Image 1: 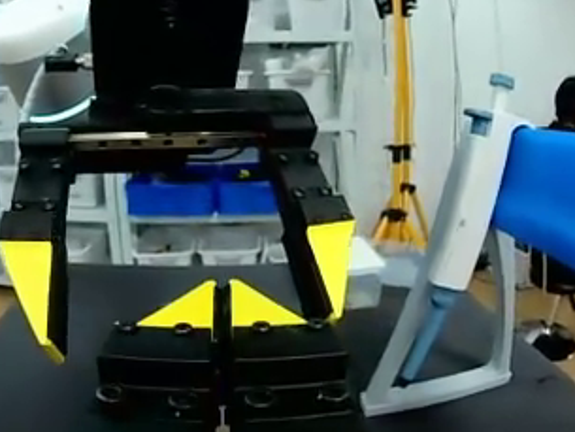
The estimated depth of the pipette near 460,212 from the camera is 0.24 m.
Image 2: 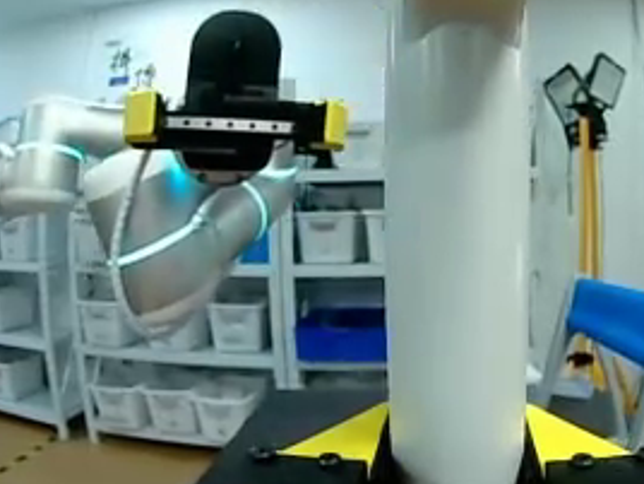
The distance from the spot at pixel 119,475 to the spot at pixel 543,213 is 2.50 m.
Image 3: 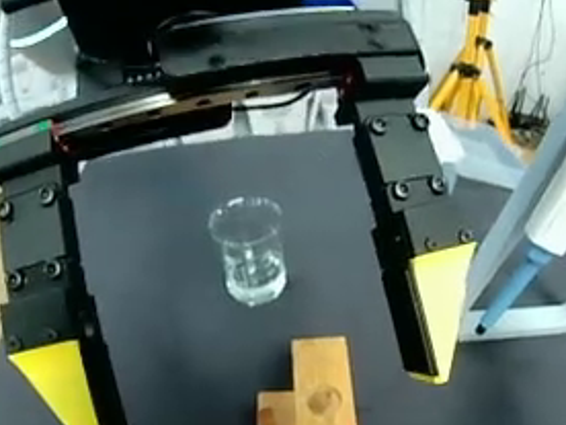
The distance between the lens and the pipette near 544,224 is 0.21 m.
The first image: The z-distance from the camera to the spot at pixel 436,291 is 0.26 m.
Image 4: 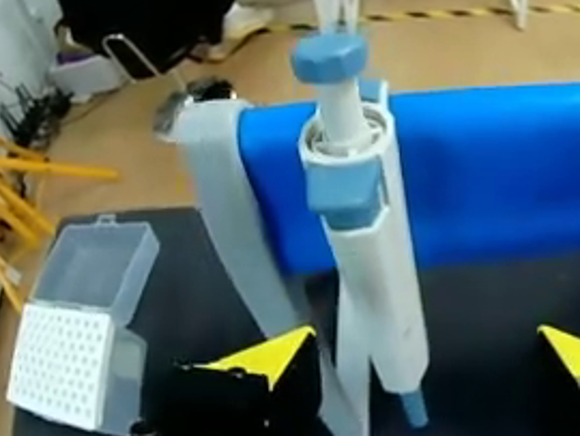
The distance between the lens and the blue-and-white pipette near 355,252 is 0.12 m.
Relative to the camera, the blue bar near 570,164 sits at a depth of 0.13 m.
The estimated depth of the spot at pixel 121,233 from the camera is 0.46 m.
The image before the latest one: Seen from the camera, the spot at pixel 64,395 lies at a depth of 0.09 m.
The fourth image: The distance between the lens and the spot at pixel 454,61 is 1.57 m.
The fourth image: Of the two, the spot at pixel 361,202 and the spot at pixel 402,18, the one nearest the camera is the spot at pixel 361,202.
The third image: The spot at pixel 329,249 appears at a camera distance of 0.46 m.
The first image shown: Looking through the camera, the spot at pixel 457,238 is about 0.24 m away.
